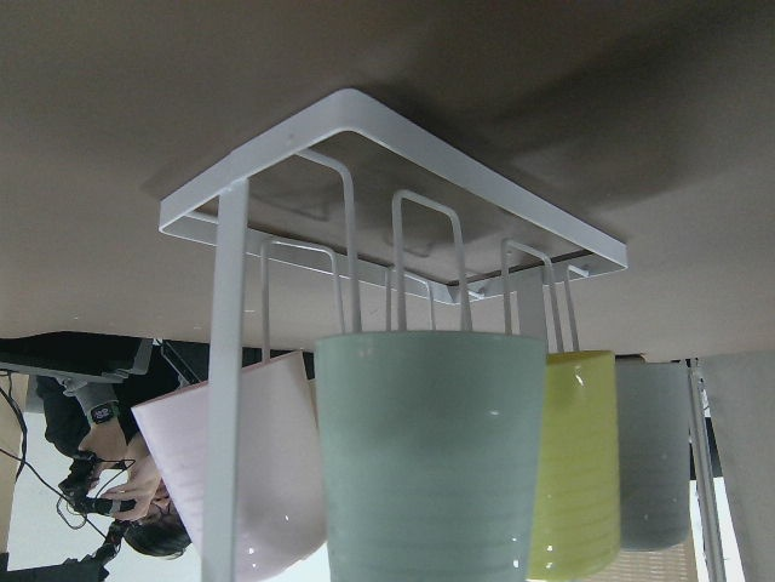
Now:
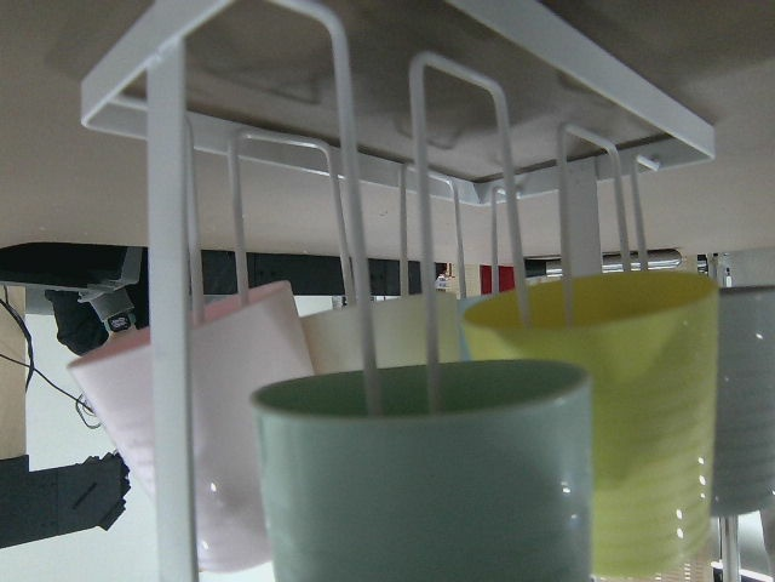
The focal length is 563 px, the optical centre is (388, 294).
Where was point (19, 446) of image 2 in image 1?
[1, 543]
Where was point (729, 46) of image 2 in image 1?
[613, 189]
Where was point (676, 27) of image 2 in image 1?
[572, 177]
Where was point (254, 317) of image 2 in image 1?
[277, 368]
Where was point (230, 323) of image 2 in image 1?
[260, 371]
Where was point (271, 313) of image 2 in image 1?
[290, 370]
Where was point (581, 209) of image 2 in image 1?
[532, 306]
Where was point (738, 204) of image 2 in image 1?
[675, 310]
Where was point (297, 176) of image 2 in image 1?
[304, 276]
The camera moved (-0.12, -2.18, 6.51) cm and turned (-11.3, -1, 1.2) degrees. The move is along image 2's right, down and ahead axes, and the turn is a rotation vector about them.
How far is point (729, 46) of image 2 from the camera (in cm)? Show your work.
In image 1: (613, 189)
Lens distortion: small
Without the rotation = (613, 189) rotated by (11.3, 1, -1.2) degrees = (635, 62)
Disparity in x = 635 - 729 = -94 px
Pixels from centre = 635 - 388 = 247 px
Depth = (focal length * move right - pixels from centre * move ahead) / disparity = (563 * (-0.12) - 247 * 6.51) / (-94) = (-67.56 - 1607.97) / (-94) = -1675.53 / (-94) = 17.8 cm
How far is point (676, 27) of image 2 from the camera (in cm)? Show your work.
In image 1: (572, 177)
Lens distortion: small
Without the rotation = (572, 177) rotated by (11.3, 1, -1.2) degrees = (591, 49)
Disparity in x = 591 - 676 = -85 px
Pixels from centre = 591 - 388 = 203 px
Depth = (focal length * move right - pixels from centre * move ahead) / disparity = (563 * (-0.12) - 203 * 6.51) / (-85) = (-67.56 - 1321.53) / (-85) = -1389.09 / (-85) = 16.3 cm
